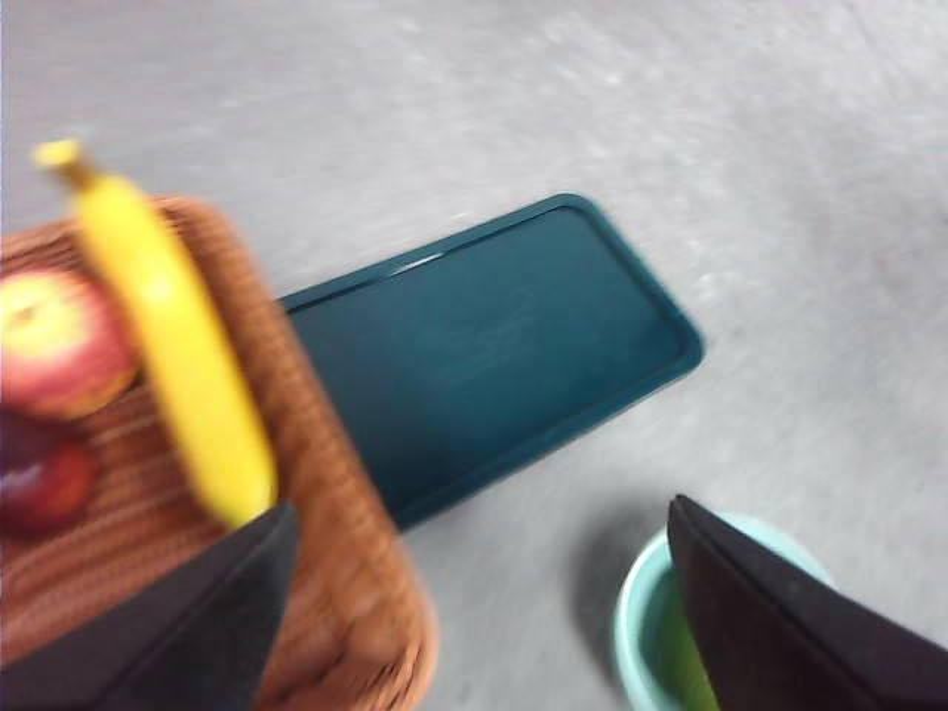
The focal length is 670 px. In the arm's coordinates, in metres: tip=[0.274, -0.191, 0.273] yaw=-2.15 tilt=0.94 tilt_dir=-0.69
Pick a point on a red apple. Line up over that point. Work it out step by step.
Red apple: pixel (70, 359)
Going straight down, the gripper lands at: (422, 672)
Offset right in the picture ≈ -0.169 m
Offset up in the picture ≈ 0.126 m
Picture right, in the arm's axes = (cos(yaw), sin(yaw)) = (cos(-2.15), sin(-2.15)) = (-0.547, -0.837)
Picture up, in the arm's axes = (-sin(yaw), cos(yaw)) = (0.837, -0.547)
Move = offset right × picture right + offset up × picture up = -0.169 × (-0.547, -0.837) + 0.126 × (0.837, -0.547) = (0.198, 0.073) m
New position = tip + move = (0.274, -0.191) + (0.198, 0.073) = (0.472, -0.118) m
Length of the move = √(0.198² + 0.073²) = 0.211 m
Already lined up (within 0.02 m)? 0.211 ≥ 0.02, so no
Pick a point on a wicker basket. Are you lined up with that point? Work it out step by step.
Wicker basket: pixel (357, 645)
Going straight down, the gripper lands at: (422, 672)
Offset right in the picture ≈ -0.029 m
Offset up in the picture ≈ 0.015 m
Picture right, in the arm's axes = (cos(yaw), sin(yaw)) = (cos(-2.15), sin(-2.15)) = (-0.547, -0.837)
Picture up, in the arm's axes = (-sin(yaw), cos(yaw)) = (0.837, -0.547)
Move = offset right × picture right + offset up × picture up = -0.029 × (-0.547, -0.837) + 0.015 × (0.837, -0.547) = (0.028, 0.016) m
New position = tip + move = (0.274, -0.191) + (0.028, 0.016) = (0.302, -0.175) m
Length of the move = √(0.028² + 0.016²) = 0.032 m
Lined up (within 0.02 m)? 0.032 ≥ 0.02, so no
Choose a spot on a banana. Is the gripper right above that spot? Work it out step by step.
Banana: pixel (137, 252)
Going straight down, the gripper lands at: (422, 672)
Offset right in the picture ≈ -0.150 m
Offset up in the picture ≈ 0.178 m
Picture right, in the arm's axes = (cos(yaw), sin(yaw)) = (cos(-2.15), sin(-2.15)) = (-0.547, -0.837)
Picture up, in the arm's axes = (-sin(yaw), cos(yaw)) = (0.837, -0.547)
Move = offset right × picture right + offset up × picture up = -0.150 × (-0.547, -0.837) + 0.178 × (0.837, -0.547) = (0.231, 0.028) m
New position = tip + move = (0.274, -0.191) + (0.231, 0.028) = (0.505, -0.163) m
Length of the move = √(0.231² + 0.028²) = 0.233 m
Lined up (within 0.02 m)? 0.233 ≥ 0.02, so no
